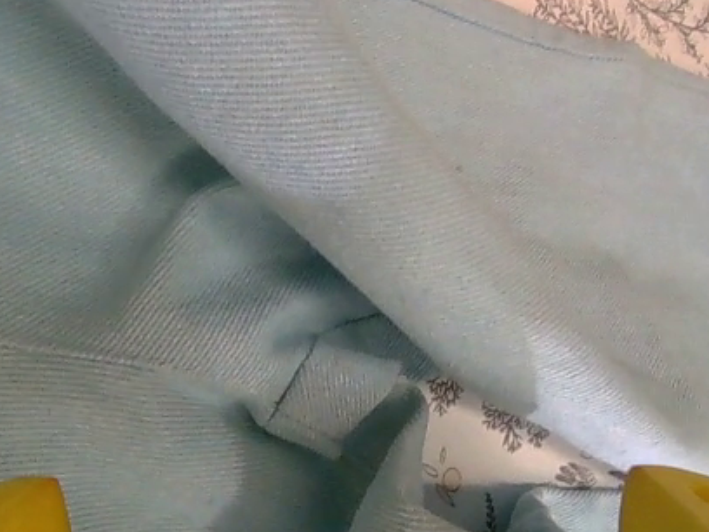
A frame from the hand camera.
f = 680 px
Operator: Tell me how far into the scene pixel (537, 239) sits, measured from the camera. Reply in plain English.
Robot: It's 240 millimeters away.
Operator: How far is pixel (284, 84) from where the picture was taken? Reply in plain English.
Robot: It's about 136 millimeters away.
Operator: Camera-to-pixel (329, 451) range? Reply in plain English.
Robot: 182 millimeters.
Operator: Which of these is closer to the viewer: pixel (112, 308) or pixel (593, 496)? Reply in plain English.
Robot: Pixel (112, 308).
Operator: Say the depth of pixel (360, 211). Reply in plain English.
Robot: The camera is 152 millimeters from pixel (360, 211).
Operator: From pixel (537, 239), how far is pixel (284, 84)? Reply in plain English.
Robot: 133 millimeters
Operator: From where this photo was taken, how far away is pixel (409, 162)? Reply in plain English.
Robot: The camera is 156 millimeters from pixel (409, 162).
